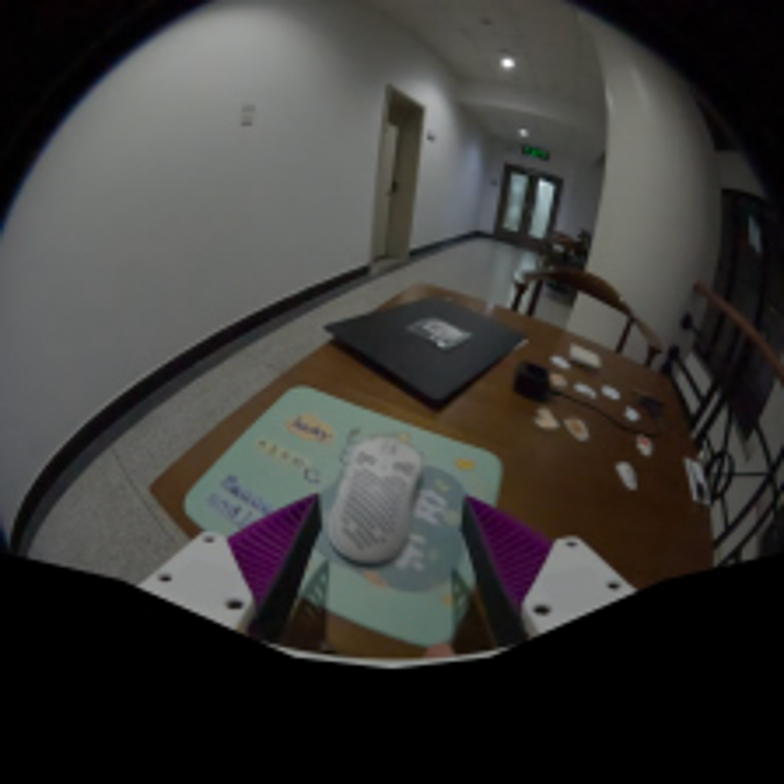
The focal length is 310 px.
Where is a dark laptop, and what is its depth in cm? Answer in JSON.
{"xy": [435, 348], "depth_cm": 46.1}
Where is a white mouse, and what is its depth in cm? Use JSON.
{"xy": [369, 519], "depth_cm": 21.8}
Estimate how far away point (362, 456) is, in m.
0.257
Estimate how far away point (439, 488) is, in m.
0.276
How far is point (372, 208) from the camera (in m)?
2.532
